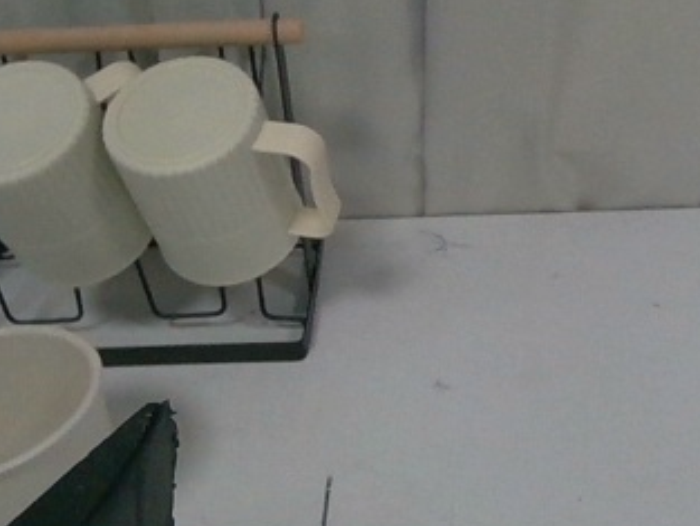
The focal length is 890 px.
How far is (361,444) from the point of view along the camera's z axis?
460mm

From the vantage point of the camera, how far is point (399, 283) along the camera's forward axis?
0.572 m

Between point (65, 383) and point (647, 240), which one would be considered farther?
point (647, 240)

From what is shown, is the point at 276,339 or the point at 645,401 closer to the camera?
the point at 645,401

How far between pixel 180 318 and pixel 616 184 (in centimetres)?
30.4

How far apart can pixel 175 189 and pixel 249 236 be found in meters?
0.054

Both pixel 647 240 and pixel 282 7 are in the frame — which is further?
pixel 647 240

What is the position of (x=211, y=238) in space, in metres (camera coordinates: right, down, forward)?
(-0.069, -0.013, 0.455)

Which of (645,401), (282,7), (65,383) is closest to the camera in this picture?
(65,383)

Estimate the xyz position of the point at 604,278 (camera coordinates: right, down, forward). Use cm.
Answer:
(16.3, 1.0, 55.9)

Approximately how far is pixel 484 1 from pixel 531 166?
0.131 m

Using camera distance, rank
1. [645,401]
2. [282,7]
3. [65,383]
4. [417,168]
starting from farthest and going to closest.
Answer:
[417,168] → [282,7] → [645,401] → [65,383]

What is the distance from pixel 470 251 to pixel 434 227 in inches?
1.54

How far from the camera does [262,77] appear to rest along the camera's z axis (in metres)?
0.517

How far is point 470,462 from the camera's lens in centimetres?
44.3

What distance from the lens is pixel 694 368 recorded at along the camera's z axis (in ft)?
1.586

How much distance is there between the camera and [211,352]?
52.3cm

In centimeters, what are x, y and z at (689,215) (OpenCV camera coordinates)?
(24.0, -3.3, 61.0)

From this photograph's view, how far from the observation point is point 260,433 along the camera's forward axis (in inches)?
18.61

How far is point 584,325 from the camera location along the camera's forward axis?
0.523 m

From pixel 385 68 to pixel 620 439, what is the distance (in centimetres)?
26.2

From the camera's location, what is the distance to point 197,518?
0.430 meters

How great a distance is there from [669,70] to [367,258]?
23.0 centimetres
